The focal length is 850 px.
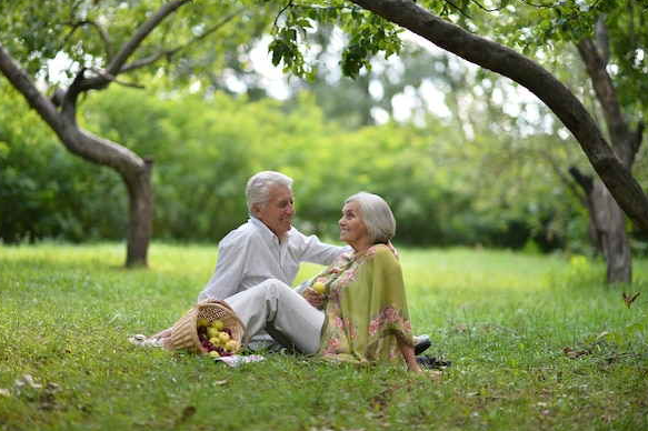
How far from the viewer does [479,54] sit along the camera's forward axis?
5.34 m

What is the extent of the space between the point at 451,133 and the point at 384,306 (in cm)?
1535

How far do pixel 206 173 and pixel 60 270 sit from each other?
381 inches

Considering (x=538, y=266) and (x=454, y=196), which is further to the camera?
(x=454, y=196)

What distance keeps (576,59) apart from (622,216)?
309 cm

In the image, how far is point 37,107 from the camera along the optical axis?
11.8 metres

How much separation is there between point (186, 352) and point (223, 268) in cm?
69

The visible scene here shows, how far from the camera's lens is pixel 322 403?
4.68 metres

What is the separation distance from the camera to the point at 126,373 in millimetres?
5167

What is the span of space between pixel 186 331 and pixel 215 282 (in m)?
0.52

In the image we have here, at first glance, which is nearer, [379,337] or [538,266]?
[379,337]

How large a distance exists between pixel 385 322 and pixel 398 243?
20546mm

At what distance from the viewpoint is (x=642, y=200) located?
554cm

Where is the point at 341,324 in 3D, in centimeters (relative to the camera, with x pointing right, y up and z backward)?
(12, -73, -566)

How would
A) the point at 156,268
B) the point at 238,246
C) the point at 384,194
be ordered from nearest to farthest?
the point at 238,246 < the point at 156,268 < the point at 384,194

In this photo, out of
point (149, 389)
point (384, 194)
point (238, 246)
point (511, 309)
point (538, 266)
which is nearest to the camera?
point (149, 389)

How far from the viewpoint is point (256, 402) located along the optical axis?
4618 millimetres

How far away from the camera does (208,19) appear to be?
523 inches

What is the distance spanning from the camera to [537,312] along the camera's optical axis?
361 inches

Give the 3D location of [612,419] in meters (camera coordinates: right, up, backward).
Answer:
(1.61, -1.14, -4.78)

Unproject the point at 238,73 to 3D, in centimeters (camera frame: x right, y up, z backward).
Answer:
(-328, 543, -3266)

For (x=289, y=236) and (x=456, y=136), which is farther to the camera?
(x=456, y=136)

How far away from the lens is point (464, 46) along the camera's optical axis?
532cm
